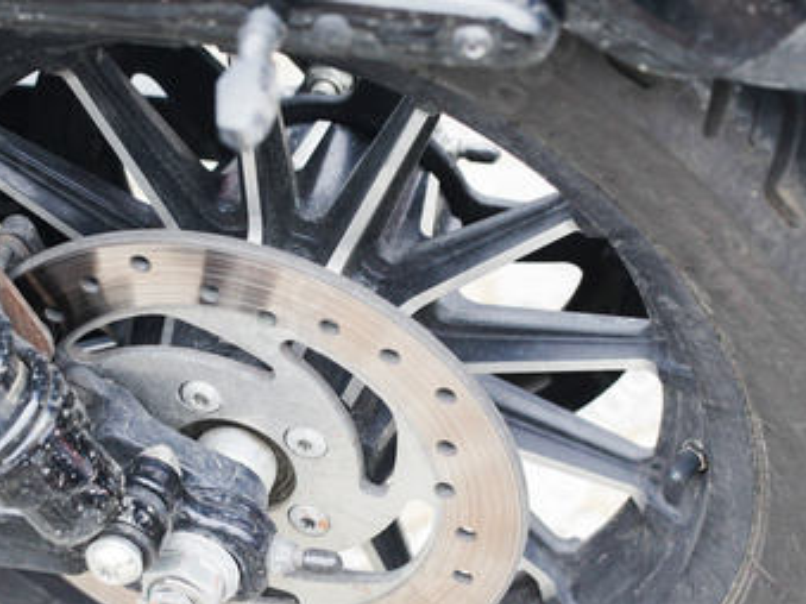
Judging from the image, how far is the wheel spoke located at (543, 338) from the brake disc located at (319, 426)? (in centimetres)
13 centimeters
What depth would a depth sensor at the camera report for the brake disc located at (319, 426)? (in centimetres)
123 centimeters
